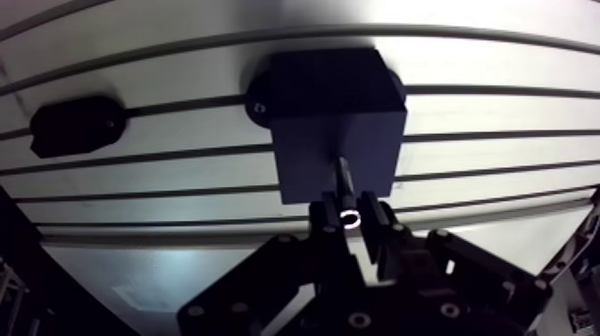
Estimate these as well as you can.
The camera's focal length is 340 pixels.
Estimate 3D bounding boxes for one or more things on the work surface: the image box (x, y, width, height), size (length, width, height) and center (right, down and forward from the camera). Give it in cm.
- black plastic part: [30, 97, 98, 61]; [9.6, 3.9, 3.3]; [-18.8, -3.4, 24.0] cm

